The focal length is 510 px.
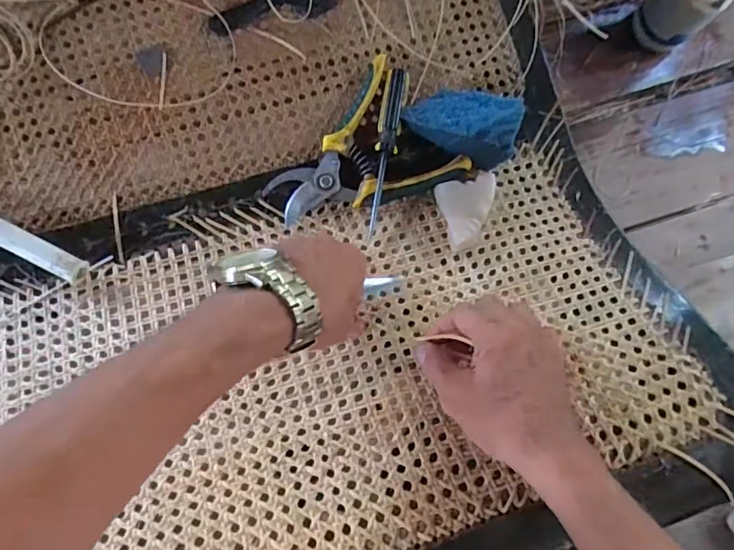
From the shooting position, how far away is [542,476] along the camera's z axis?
31.0cm

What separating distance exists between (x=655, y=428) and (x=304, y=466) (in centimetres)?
26.5

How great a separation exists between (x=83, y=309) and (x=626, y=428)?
1.506 ft

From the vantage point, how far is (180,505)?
36.8 centimetres

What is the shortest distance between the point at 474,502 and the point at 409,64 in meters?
0.404

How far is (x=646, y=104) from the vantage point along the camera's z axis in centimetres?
140.0

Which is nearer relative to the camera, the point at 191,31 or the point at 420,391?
the point at 420,391

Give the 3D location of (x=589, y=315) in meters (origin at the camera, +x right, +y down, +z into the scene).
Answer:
(0.192, 0.035, 0.436)

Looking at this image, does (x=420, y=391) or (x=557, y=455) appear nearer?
(x=557, y=455)

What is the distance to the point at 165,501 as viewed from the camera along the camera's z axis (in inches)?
14.58

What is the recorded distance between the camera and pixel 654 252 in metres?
1.329

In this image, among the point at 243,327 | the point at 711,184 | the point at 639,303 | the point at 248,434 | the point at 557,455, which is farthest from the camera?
the point at 711,184

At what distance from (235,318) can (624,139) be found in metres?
1.369

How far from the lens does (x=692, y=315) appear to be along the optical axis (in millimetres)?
423

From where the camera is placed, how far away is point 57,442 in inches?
8.25

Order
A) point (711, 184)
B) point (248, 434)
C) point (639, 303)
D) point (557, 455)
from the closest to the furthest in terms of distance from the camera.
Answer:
point (557, 455) → point (248, 434) → point (639, 303) → point (711, 184)

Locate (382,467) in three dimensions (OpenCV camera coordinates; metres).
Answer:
(0.012, 0.143, 0.375)

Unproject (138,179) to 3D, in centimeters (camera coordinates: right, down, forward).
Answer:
(-21.3, -8.9, 47.1)

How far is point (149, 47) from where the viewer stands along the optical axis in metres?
0.477

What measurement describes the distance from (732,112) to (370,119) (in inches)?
55.13

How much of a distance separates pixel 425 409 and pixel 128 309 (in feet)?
0.890

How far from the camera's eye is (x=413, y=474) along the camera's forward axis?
373 mm
